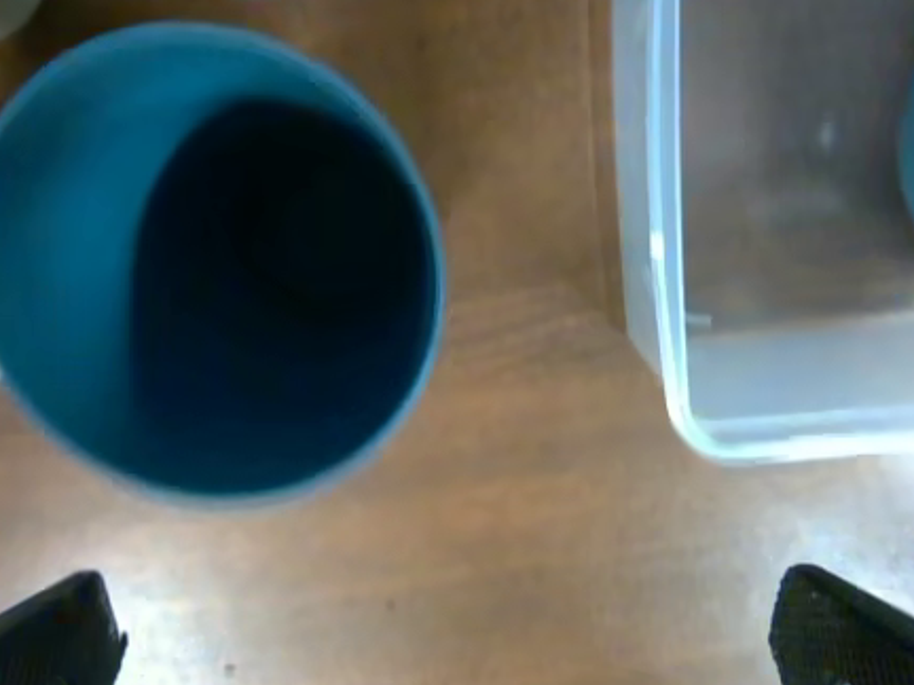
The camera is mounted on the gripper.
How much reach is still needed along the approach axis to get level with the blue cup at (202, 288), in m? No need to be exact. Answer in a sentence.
The approach-axis offset between the TCP and the blue cup at (202, 288) is 0.15 metres.
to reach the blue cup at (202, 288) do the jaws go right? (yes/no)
no
